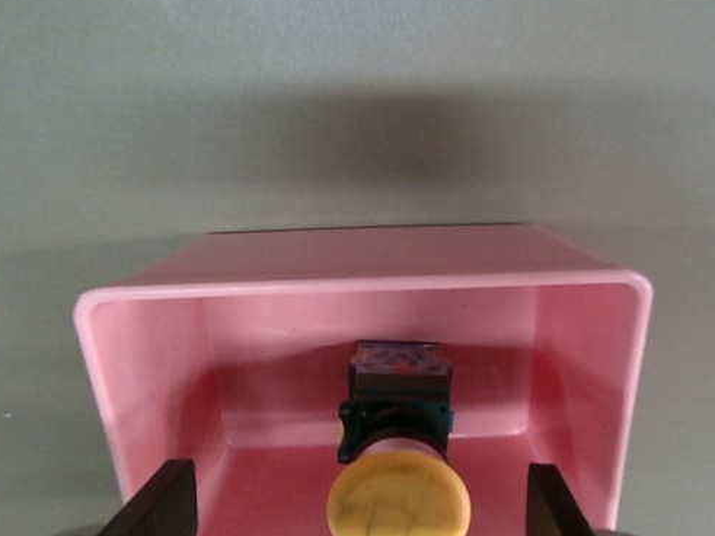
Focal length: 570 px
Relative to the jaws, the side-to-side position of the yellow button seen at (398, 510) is 9 millimetres right.
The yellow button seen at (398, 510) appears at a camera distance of 148 millimetres.
